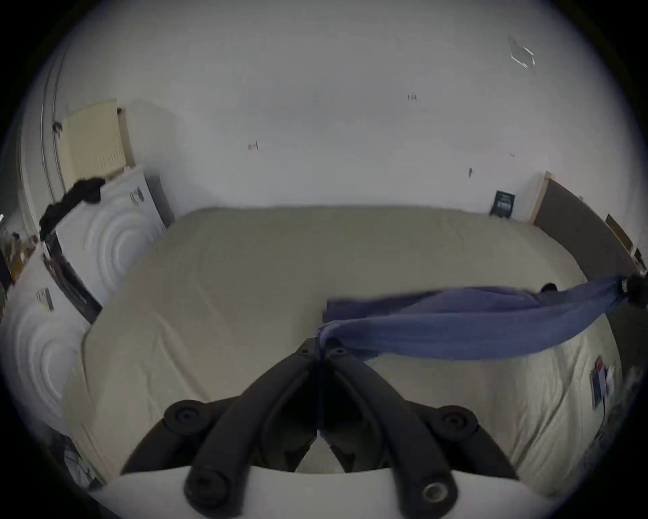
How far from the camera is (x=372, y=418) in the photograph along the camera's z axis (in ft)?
0.157

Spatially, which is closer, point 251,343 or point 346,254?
point 251,343

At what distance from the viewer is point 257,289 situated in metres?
0.339

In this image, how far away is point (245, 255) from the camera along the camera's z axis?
40.8 cm

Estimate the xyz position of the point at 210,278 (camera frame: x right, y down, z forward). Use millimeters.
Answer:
(-242, 38, 360)

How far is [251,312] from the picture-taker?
30.2 cm

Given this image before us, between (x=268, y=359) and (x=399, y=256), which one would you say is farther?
(x=399, y=256)

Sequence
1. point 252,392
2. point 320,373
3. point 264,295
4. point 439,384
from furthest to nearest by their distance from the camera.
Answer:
point 264,295 > point 439,384 > point 320,373 > point 252,392

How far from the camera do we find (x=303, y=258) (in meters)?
0.397

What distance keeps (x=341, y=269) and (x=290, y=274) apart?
10.0 centimetres

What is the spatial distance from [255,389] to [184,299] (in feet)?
1.198

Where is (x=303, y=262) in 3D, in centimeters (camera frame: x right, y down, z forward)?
(-4.2, 0.5, 38.6)

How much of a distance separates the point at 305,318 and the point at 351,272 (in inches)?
4.99

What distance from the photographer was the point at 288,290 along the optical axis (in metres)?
0.336

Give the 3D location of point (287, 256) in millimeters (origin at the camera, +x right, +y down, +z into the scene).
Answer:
(-79, -7, 402)

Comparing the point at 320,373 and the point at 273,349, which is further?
the point at 273,349

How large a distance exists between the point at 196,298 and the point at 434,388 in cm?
43.7

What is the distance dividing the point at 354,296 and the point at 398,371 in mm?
144

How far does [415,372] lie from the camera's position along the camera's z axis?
0.220 m

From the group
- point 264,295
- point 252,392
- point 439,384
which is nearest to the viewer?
point 252,392

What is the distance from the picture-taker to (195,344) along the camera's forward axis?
25.2 cm

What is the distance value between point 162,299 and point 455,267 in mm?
650

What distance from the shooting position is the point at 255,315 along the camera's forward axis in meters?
0.298
